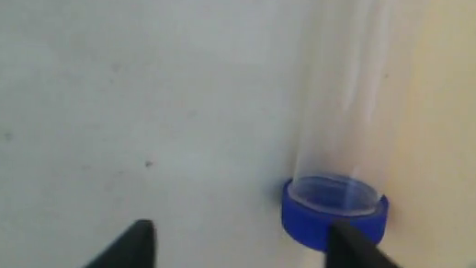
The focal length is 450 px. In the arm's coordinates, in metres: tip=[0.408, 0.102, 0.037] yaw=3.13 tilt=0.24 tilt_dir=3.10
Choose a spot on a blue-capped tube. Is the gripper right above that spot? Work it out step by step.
Blue-capped tube: at (337, 212)
Going straight down, the gripper lands at: (214, 182)
Gap right in the picture ≈ 0.036 m
Gap up in the picture ≈ -0.004 m
Picture right, in the arm's axes = (cos(yaw), sin(yaw)) = (cos(3.13), sin(3.13)) = (-1.000, 0.012)
Picture up, in the arm's axes = (-sin(yaw), cos(yaw)) = (-0.012, -1.000)
Move = gap right × picture right + gap up × picture up = 0.036 × (-1.000, 0.012) + (-0.004) × (-0.012, -1.000) = (-0.036, 0.004) m
Target = tip + move = (0.408, 0.102) + (-0.036, 0.004) = (0.372, 0.106) m
Distance to move = √((-0.036)² + 0.004²) = 0.036 m
Lined up (within 0.02 m)? 0.036 ≥ 0.02, so no
